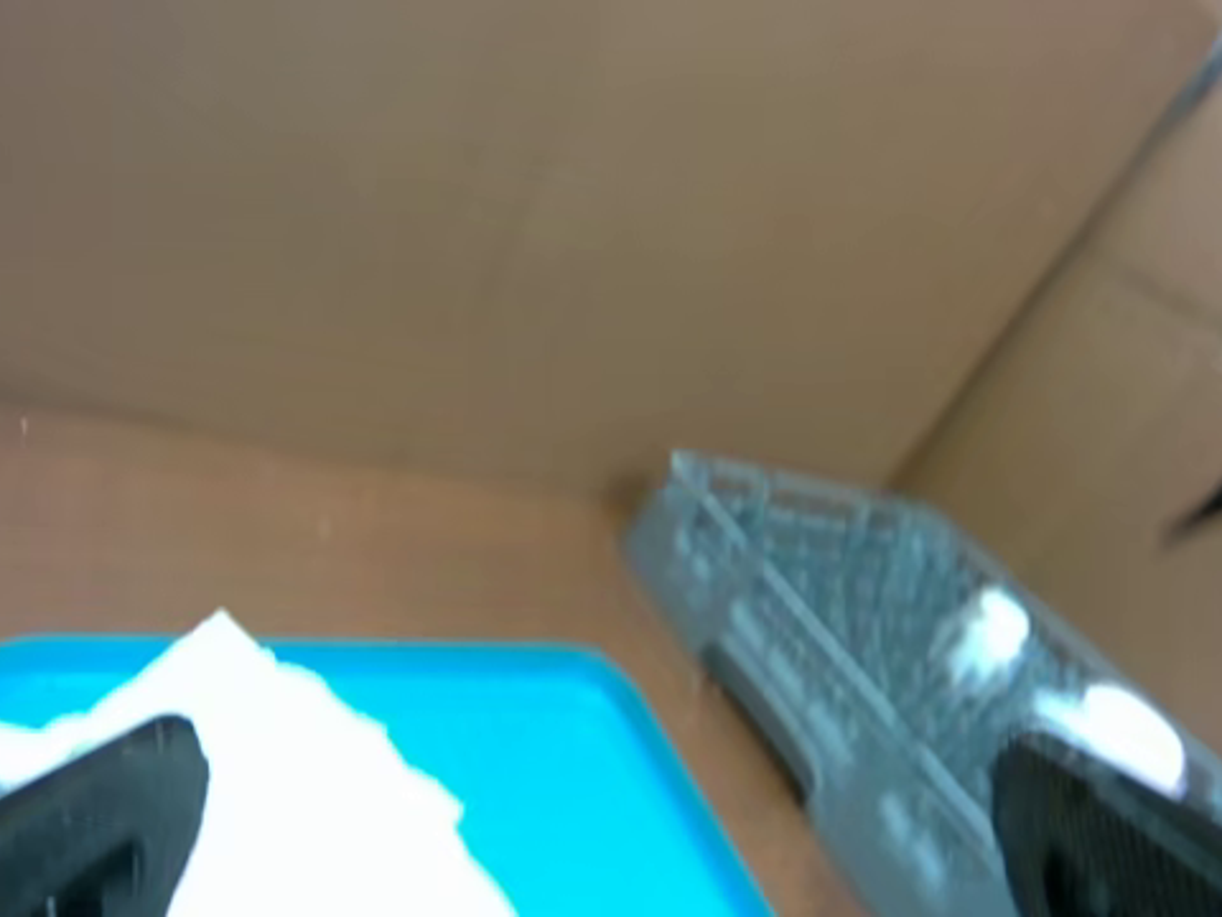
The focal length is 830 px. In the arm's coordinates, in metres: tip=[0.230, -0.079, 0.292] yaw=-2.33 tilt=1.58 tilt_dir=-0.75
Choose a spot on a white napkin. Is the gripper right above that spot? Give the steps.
White napkin: at (332, 826)
Where the gripper would land: below the image
Error right in the image ≈ 0.005 m
Error up in the image ≈ 0.206 m
Image right, in the arm's axes = (cos(yaw), sin(yaw)) = (cos(-2.33), sin(-2.33)) = (-0.688, -0.725)
Image up, in the arm's axes = (-sin(yaw), cos(yaw)) = (0.725, -0.688)
Move = error right × image right + error up × image up = 0.005 × (-0.688, -0.725) + 0.206 × (0.725, -0.688) = (0.146, -0.145) m
New position = tip + move = (0.230, -0.079) + (0.146, -0.145) = (0.376, -0.224) m
Distance to move = √(0.146² + (-0.145)²) = 0.206 m
Lined up (within 0.02 m)? 0.206 ≥ 0.02, so no
